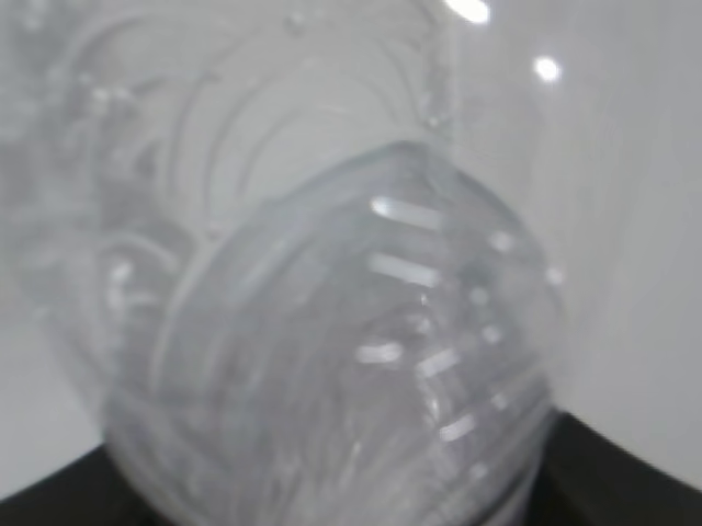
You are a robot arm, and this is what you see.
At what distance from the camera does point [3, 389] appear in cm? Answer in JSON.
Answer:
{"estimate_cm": 26.0}
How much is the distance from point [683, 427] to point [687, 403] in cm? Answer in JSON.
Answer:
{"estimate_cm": 1.3}
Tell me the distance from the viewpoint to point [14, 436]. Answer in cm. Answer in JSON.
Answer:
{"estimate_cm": 26.9}
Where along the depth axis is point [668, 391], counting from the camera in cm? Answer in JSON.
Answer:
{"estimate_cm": 30.4}
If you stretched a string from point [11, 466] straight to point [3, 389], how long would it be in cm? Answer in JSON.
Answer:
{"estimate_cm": 4.2}
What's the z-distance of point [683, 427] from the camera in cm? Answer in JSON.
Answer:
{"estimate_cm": 29.7}
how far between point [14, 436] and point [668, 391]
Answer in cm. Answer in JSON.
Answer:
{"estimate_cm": 34.7}
